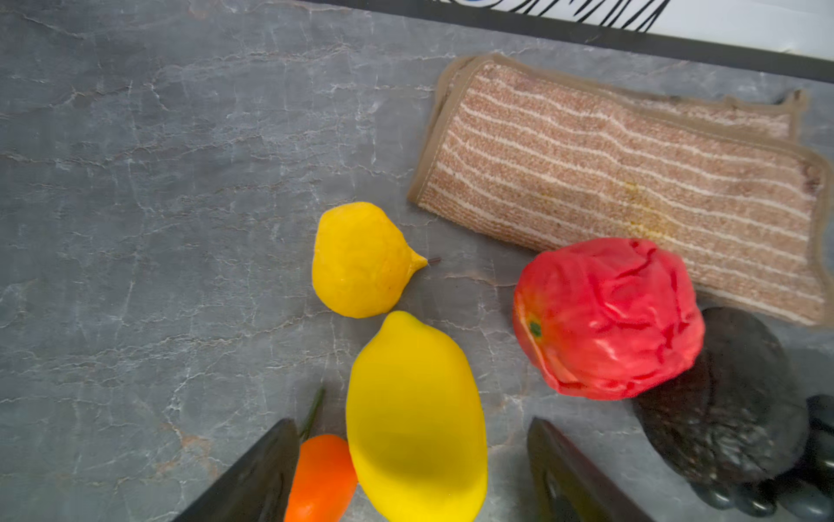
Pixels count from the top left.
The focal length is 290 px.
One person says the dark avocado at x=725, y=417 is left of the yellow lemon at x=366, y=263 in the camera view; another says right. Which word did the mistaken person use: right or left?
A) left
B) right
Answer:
A
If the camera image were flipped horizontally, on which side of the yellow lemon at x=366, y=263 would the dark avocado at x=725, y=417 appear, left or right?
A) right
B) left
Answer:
B
